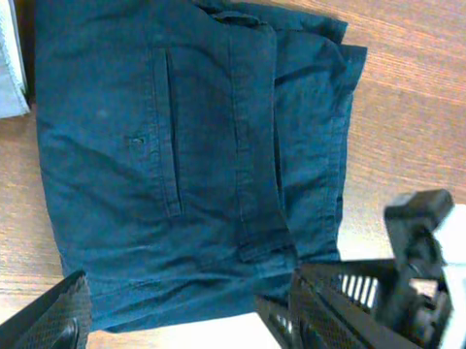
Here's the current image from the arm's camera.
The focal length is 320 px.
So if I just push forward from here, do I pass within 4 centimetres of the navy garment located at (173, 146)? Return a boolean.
True
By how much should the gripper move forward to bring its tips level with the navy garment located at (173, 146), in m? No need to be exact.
Around 0.18 metres.
